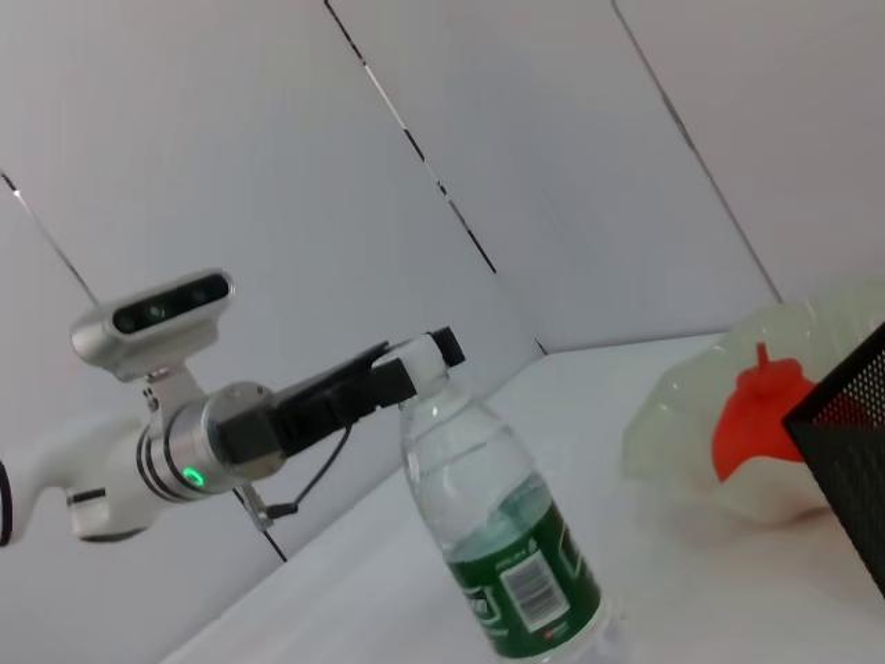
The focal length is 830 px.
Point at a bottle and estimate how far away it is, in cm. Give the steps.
Pixel: (480, 494)
Edges: (436, 541), (546, 485)
Apparent size = sqrt((546 - 436)^2 + (541 - 485)^2) = 123 px
Real size ≈ 5.8 cm
Depth = focal length * real size / apparent size = 830 * 5.8 / 123 = 39.1 cm
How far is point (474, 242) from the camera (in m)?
1.037
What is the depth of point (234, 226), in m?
0.921
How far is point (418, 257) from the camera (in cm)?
100.7
